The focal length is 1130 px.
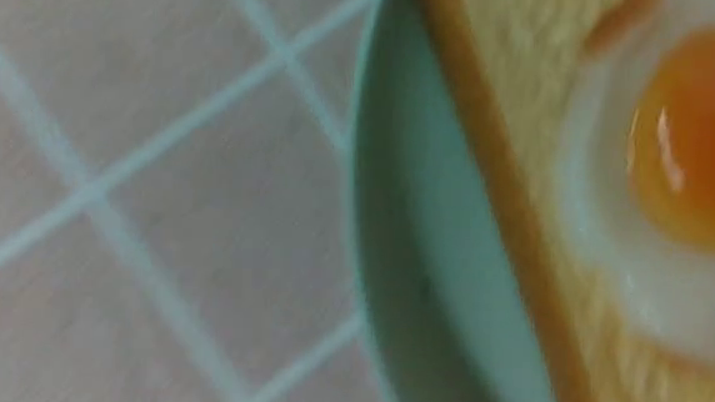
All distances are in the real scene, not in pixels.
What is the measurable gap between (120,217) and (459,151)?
0.06 meters

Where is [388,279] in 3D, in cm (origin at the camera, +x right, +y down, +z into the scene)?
(0.6, 1.4, 20.4)

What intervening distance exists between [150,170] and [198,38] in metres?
0.03

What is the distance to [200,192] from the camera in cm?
21.1

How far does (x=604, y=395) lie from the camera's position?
8.30 inches

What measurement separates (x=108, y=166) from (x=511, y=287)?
0.08 meters

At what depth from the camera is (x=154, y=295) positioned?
0.691 feet

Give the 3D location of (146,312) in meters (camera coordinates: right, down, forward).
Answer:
(-0.038, 0.020, 0.211)

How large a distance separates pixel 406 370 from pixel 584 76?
0.06 metres

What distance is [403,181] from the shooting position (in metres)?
0.21

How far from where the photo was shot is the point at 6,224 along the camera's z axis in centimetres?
20.3

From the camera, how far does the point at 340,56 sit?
0.702ft

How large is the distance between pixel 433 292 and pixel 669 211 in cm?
4.6

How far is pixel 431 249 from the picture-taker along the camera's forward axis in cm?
21.5

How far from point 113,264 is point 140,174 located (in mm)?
17

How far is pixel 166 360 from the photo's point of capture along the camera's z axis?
212 mm

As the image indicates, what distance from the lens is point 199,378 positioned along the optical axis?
214 mm

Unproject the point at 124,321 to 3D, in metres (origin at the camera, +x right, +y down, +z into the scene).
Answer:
(-0.042, 0.022, 0.210)
